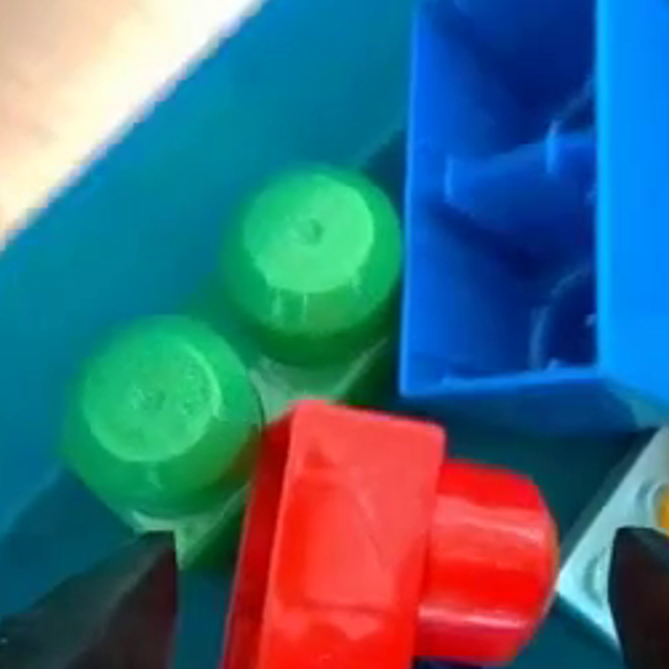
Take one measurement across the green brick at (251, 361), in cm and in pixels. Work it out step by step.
Actual size ≈ 5.9 cm
Opposite edges: (111, 504), (395, 215)
Size in the image = √((395 - 111)² + (504 - 215)²) = 405 px
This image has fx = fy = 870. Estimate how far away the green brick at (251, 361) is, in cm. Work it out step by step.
Distance = focal length × actual size / size in the image = 870 × 5.9 / 405 = 12.7 cm
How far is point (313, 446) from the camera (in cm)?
10.6
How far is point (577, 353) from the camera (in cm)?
13.8
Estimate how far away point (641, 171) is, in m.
0.117
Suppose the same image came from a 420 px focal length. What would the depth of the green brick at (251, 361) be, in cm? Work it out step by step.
Distance = focal length × actual size / size in the image = 420 × 5.9 / 405 = 6.1 cm
